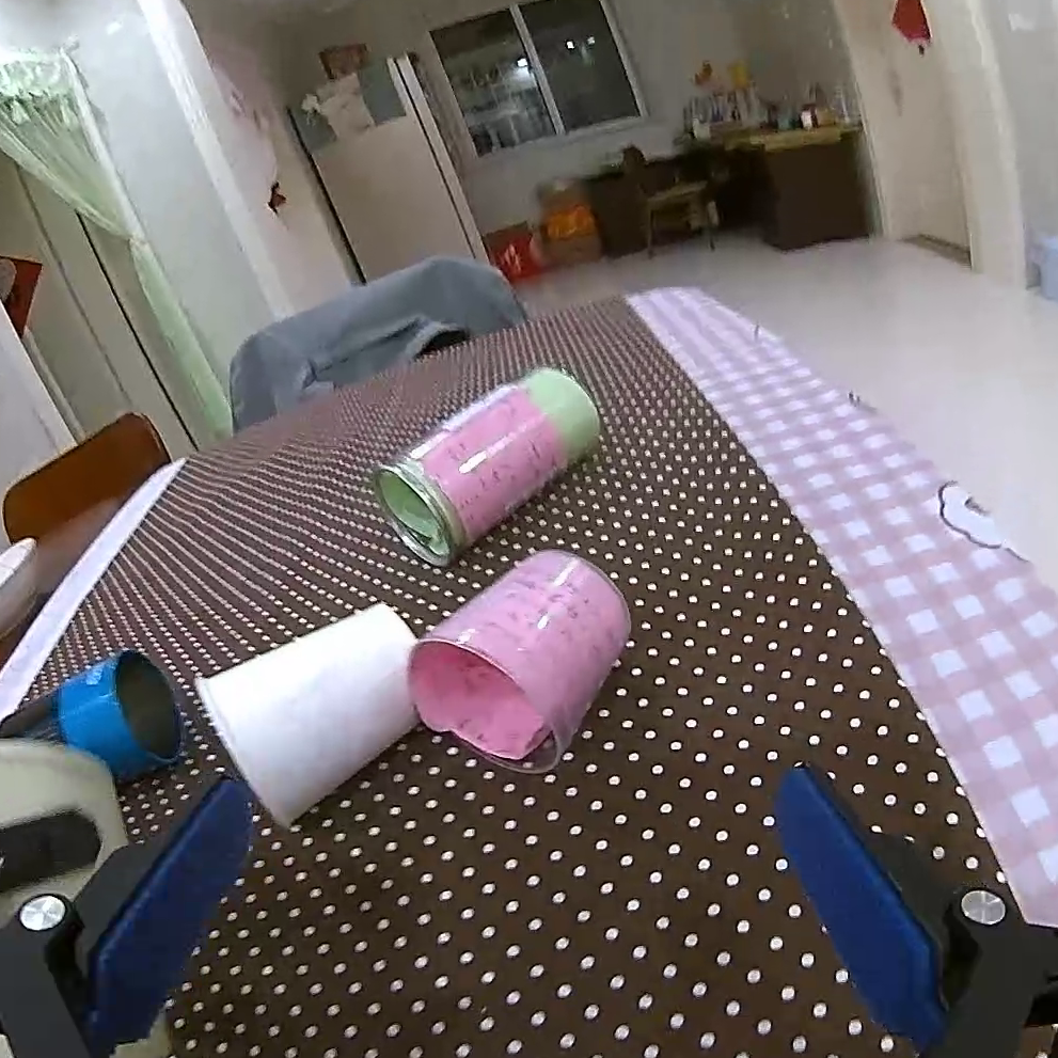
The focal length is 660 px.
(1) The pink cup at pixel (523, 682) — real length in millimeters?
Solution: around 87 mm
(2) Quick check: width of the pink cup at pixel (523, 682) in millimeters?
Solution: around 59 mm
